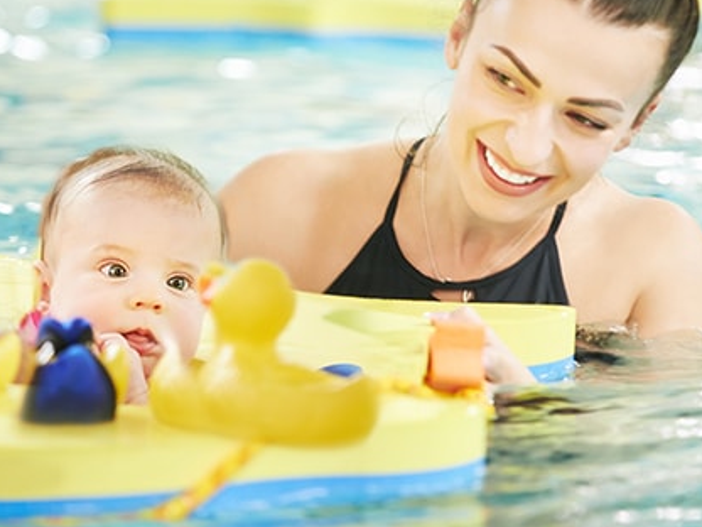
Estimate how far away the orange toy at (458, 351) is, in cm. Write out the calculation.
Endpoints: (452, 319), (452, 393)
Real size ~ 9.0 cm
Size in pixels = 393 - 319 = 74 px
Focal length ~ 3880 px
Distance = focal length * real size / size in pixels = 3880 * 9.0 / 74 = 471.9 cm
